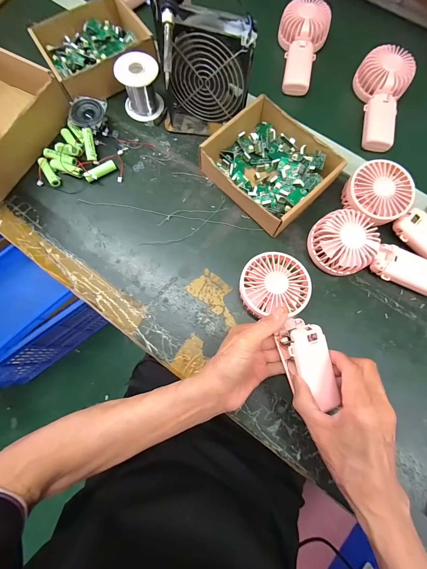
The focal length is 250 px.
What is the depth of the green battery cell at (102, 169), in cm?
39.5
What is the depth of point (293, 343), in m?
0.29
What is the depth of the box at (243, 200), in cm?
37.8
